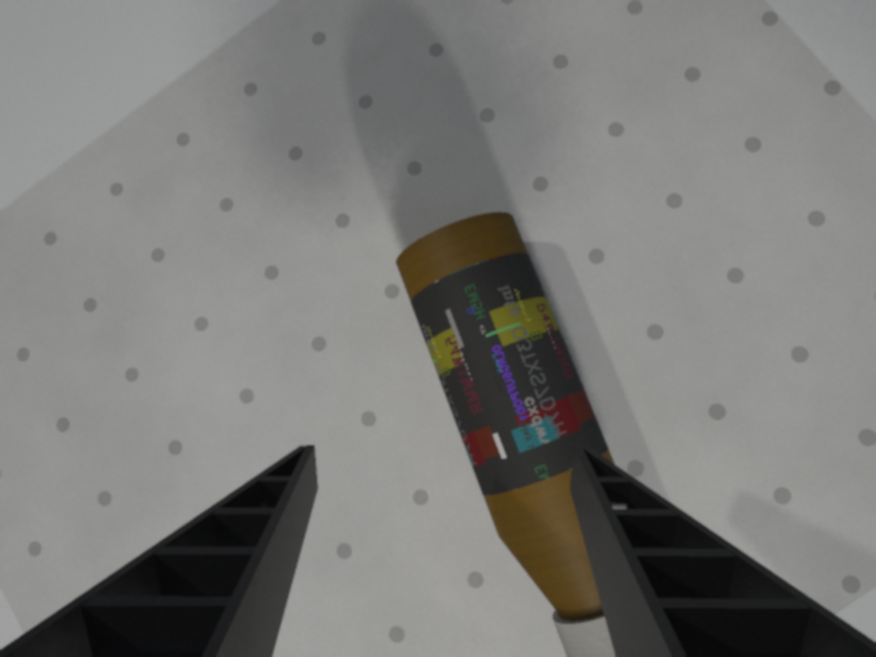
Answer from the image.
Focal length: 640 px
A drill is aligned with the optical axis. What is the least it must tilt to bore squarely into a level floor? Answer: 10°
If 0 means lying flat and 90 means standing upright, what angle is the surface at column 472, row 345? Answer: 17°
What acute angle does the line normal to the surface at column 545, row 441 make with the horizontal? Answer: 81°
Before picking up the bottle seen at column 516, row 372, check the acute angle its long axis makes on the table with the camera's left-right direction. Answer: 69°
